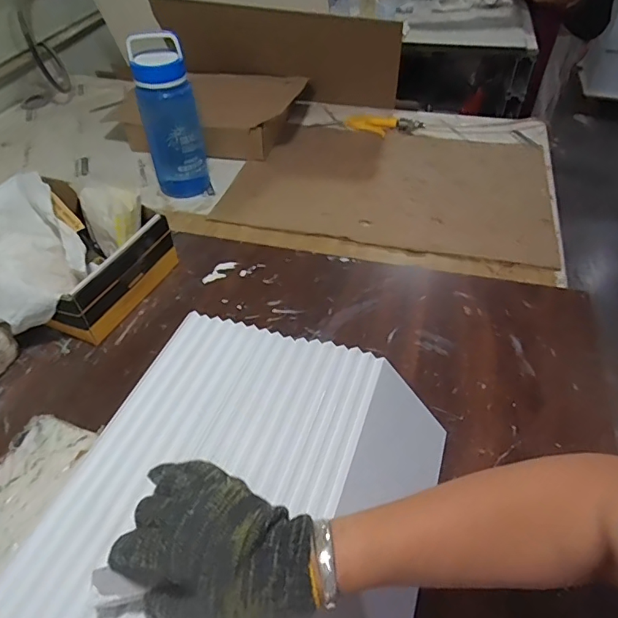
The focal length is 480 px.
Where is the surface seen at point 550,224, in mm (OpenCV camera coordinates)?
(445, -156, 882)

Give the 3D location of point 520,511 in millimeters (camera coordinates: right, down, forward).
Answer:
(138, 132, 313)

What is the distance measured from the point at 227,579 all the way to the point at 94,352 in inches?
18.60

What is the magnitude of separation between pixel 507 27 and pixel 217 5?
36.23 inches

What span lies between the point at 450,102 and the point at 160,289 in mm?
1725

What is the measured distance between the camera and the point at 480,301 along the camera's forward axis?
0.738 meters

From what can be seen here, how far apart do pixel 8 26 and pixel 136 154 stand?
1.928 feet

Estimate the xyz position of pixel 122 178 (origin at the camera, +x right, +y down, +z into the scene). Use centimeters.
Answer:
(-41.5, -29.1, 106.6)

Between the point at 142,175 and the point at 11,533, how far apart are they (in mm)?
821

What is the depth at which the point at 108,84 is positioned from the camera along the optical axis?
1376 millimetres

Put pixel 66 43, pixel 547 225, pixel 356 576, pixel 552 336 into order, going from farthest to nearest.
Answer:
pixel 66 43, pixel 547 225, pixel 552 336, pixel 356 576

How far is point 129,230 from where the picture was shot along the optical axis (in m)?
0.693

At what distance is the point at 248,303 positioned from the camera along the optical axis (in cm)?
74.9

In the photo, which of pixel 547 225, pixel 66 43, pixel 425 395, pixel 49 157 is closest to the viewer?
pixel 425 395

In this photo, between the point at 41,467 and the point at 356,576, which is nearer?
the point at 356,576

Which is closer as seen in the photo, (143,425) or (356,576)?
(356,576)

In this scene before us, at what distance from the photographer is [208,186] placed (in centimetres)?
101.5

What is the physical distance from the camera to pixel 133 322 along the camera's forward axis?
0.724 m

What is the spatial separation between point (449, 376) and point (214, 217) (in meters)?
0.544

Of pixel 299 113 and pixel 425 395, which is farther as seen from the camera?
pixel 299 113

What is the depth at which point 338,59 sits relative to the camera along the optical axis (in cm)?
117.2

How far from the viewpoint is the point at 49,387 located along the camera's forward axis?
64.9cm

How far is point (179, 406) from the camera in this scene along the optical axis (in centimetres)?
49.4
